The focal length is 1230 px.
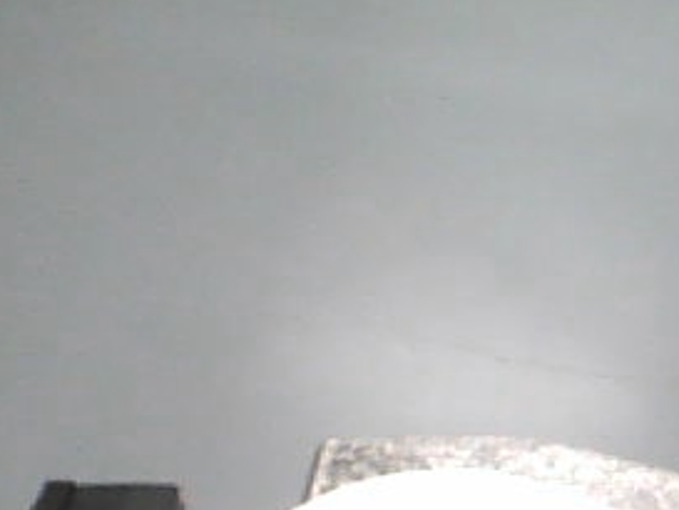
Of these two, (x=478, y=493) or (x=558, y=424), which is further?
(x=558, y=424)

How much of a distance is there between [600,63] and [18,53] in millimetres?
819

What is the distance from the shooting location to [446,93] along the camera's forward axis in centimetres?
168.5

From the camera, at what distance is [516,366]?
139.5cm

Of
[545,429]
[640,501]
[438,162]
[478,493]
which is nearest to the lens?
[478,493]

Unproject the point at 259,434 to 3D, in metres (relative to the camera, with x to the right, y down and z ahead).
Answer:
(-0.086, 0.196, 1.340)

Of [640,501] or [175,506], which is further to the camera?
[640,501]

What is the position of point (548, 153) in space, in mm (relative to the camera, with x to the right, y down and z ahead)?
(282, -138, 1615)

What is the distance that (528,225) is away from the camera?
1.535 m

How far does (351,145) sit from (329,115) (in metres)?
0.064

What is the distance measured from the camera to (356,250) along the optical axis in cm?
150.8

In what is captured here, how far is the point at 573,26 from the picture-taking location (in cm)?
178.2

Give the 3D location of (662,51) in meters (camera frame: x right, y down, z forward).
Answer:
(0.476, -0.302, 1.749)

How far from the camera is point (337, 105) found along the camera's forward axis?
5.474 ft

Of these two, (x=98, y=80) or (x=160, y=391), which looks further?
(x=98, y=80)

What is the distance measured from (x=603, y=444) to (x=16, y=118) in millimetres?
875

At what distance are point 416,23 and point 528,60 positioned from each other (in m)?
0.177

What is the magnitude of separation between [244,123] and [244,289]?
0.282 m

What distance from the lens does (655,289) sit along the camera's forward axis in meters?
1.468

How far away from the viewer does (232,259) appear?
1.495 meters

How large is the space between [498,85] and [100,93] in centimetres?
54.7

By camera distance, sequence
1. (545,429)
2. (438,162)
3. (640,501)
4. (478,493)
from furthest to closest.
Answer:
(438,162) → (545,429) → (640,501) → (478,493)

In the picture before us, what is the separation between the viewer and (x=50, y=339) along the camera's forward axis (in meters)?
1.419
